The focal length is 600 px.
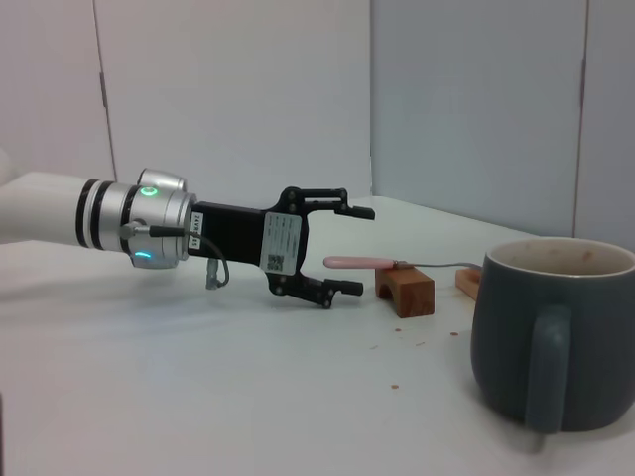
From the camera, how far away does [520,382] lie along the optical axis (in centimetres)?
31.7

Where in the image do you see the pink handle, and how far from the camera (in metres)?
(357,262), 0.505 metres

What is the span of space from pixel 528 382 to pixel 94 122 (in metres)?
0.691

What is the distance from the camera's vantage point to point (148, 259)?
488mm

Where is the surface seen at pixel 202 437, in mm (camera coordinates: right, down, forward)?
(-66, 107, 327)

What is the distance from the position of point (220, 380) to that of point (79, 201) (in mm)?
190

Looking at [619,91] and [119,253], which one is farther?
[119,253]

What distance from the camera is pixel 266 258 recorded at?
19.24 inches

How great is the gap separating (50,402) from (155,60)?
0.576m

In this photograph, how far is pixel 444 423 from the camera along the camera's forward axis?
0.333 metres

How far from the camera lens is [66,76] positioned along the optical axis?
2.591 ft

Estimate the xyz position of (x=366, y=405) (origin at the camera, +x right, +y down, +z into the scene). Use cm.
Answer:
(2.5, 9.8, 35.5)

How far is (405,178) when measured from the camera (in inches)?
36.81

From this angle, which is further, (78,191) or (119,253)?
(119,253)

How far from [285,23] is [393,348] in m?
0.615

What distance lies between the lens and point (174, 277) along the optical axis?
60.8 cm

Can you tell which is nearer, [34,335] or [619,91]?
[34,335]

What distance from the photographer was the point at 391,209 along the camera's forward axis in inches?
35.42
